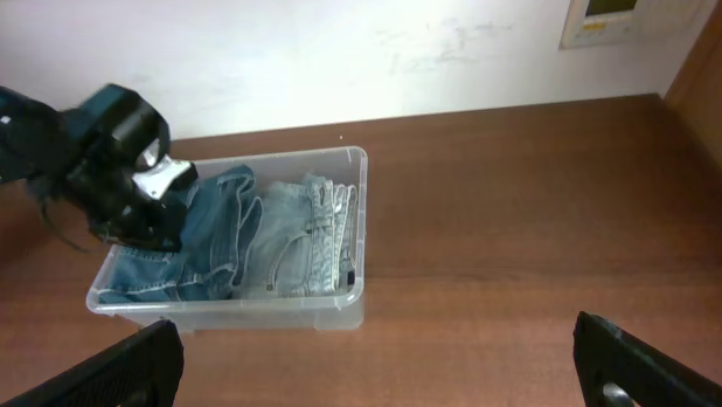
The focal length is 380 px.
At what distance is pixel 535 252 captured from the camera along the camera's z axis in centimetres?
61.5

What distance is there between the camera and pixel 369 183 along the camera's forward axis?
2.500 ft

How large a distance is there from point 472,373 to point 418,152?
17.34 inches

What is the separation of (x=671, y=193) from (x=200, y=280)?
77.9 cm

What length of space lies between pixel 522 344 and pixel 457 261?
15.5 centimetres

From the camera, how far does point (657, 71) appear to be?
77.1 cm

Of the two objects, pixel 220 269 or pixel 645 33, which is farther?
pixel 645 33

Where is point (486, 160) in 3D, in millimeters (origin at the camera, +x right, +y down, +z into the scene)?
(250, -85, 754)

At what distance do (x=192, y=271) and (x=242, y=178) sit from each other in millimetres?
165

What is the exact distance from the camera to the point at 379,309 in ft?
1.939

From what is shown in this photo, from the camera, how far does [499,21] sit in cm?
70.1

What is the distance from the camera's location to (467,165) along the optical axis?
754mm

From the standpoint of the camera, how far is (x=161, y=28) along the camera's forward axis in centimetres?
72.8

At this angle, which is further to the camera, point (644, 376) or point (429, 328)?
point (429, 328)

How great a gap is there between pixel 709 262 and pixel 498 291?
0.316 meters

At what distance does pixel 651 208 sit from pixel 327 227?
544 millimetres

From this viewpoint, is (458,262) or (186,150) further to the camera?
(186,150)

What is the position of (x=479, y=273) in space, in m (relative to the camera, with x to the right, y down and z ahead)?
(0.189, 0.111, 0.604)

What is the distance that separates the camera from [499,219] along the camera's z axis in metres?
0.663

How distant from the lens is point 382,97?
83.8cm

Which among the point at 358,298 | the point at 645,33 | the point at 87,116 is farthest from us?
the point at 645,33

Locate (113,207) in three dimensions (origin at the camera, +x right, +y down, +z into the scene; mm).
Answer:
(-266, 4, 405)

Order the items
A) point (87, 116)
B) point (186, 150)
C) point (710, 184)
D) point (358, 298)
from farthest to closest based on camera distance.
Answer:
point (186, 150)
point (710, 184)
point (358, 298)
point (87, 116)
